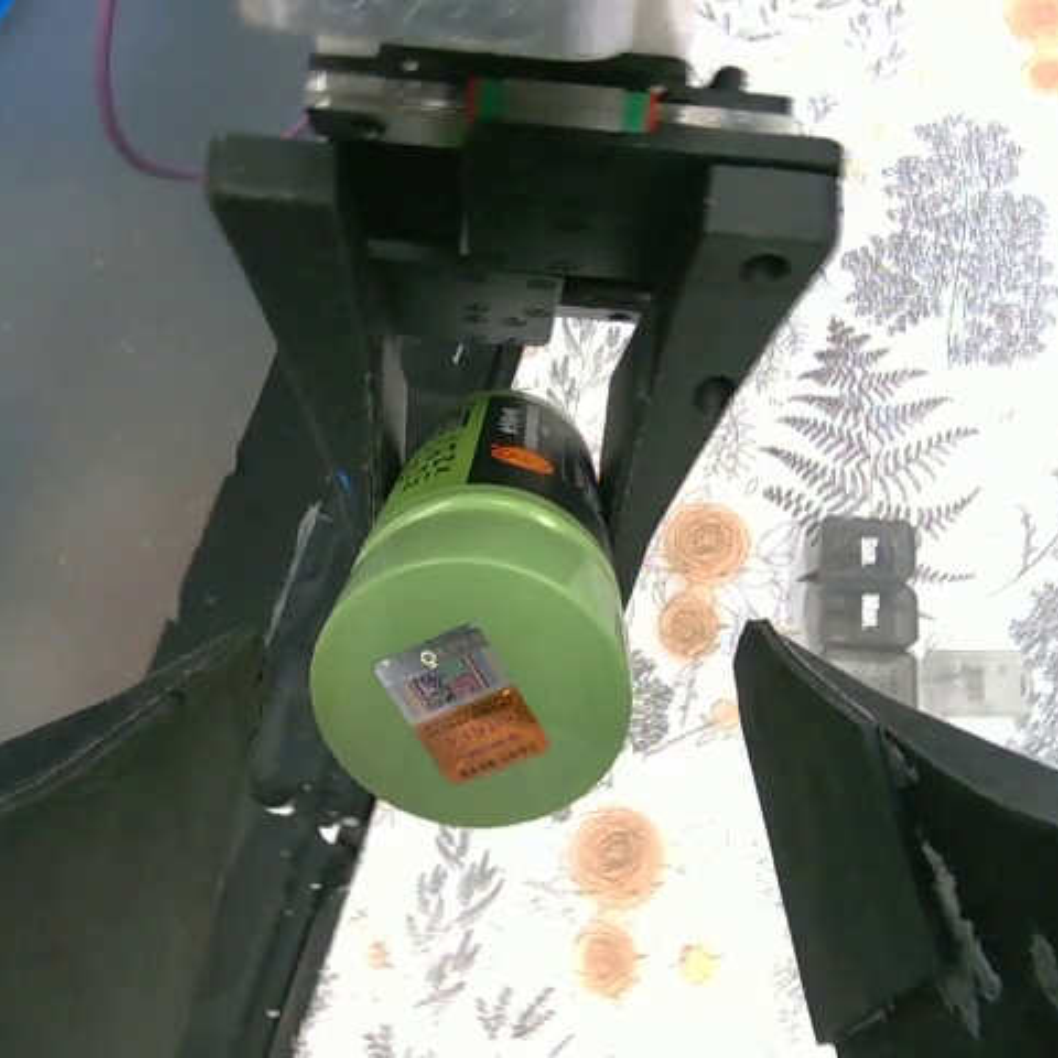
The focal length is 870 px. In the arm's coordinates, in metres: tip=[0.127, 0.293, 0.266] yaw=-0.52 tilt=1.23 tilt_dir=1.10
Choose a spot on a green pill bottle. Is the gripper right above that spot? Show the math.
Green pill bottle: pixel (472, 673)
Spot straight below the gripper: (501, 649)
Gap right in the picture ≈ -0.001 m
Gap up in the picture ≈ -0.008 m
Picture right, in the arm's axes = (cos(yaw), sin(yaw)) = (cos(-0.52), sin(-0.52)) = (0.868, -0.497)
Picture up, in the arm's axes = (-sin(yaw), cos(yaw)) = (0.497, 0.868)
Move = gap right * picture right + gap up * picture up = -0.001 * (0.868, -0.497) + (-0.008) * (0.497, 0.868) = (-0.005, -0.006) m
Goal = tip + move = (0.127, 0.293) + (-0.005, -0.006) = (0.122, 0.287) m
Length of the move = sqrt((-0.005)^2 + (-0.006)^2) = 0.008 m
Lined up (within 0.02 m)? 0.008 < 0.02, so yes
